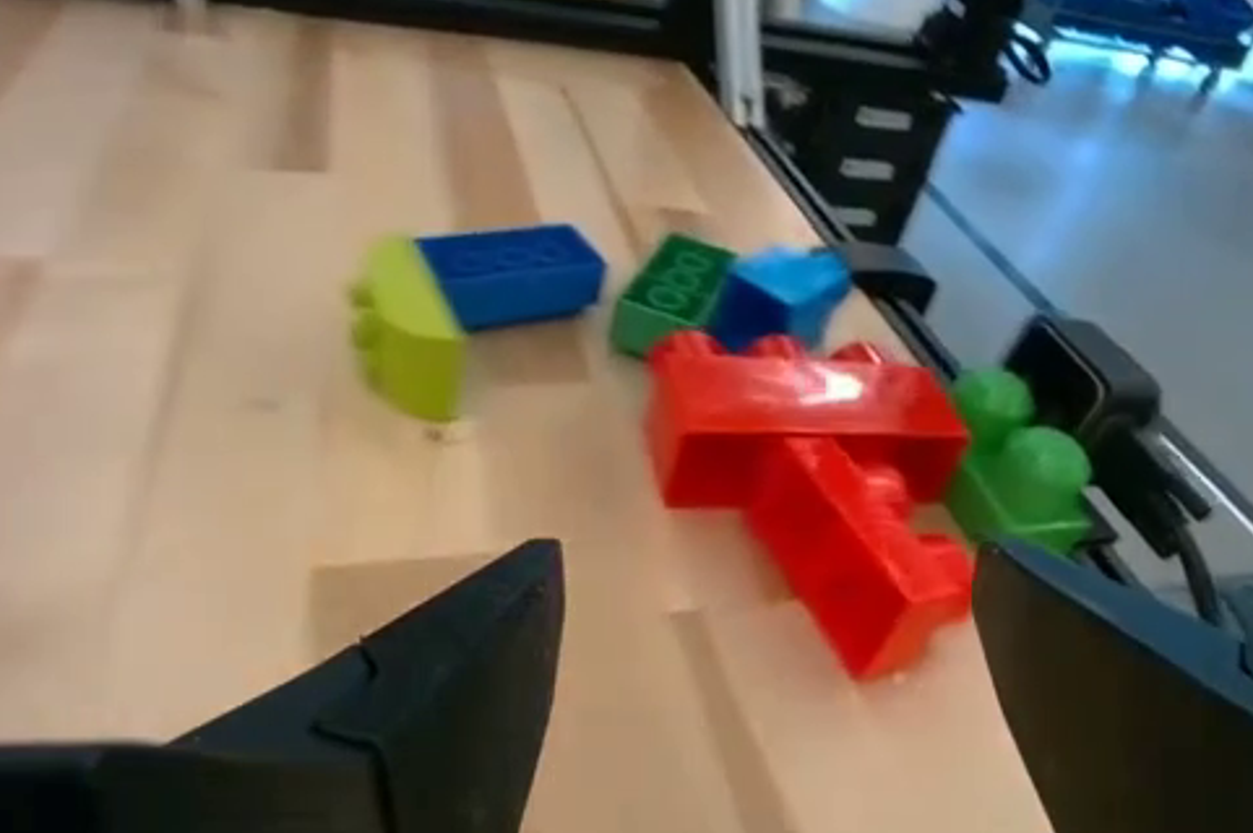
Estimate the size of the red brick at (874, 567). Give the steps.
Actual span ≈ 6.8 cm
Edges: (779, 441), (928, 639)
Span in the image = √((928 − 779)² + (639 − 441)²) = 248 px
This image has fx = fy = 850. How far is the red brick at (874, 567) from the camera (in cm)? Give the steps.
Distance = focal length × actual span ÷ span in the image = 850 × 6.8 ÷ 248 = 23.3 cm
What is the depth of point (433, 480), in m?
0.249
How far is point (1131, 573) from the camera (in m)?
0.282
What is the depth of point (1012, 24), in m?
0.655
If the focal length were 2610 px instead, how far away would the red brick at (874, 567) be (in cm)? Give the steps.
Distance = focal length × actual span ÷ span in the image = 2610 × 6.8 ÷ 248 = 71.6 cm
